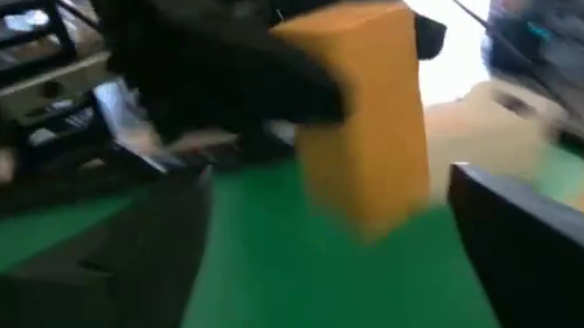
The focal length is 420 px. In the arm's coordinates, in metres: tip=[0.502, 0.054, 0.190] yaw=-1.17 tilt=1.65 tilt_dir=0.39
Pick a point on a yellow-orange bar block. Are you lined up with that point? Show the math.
Yellow-orange bar block: pixel (363, 156)
Where the gripper would land, going straight down: (342, 185)
Gap right in the picture: about 0.005 m
Gap up in the picture: about 0.000 m
Picture right, in the arm's axes = (cos(yaw), sin(yaw)) = (cos(-1.17), sin(-1.17)) = (0.390, -0.921)
Picture up, in the arm's axes = (-sin(yaw), cos(yaw)) = (0.921, 0.390)
Move = gap right * picture right + gap up * picture up = 0.005 * (0.390, -0.921) + 0.000 * (0.921, 0.390) = (0.002, -0.005) m
Target = tip + move = (0.502, 0.054) + (0.002, -0.005) = (0.504, 0.049) m
Distance to move = sqrt(0.002^2 + (-0.005)^2) = 0.005 m
Lined up (within 0.02 m)? 0.005 < 0.02, so yes
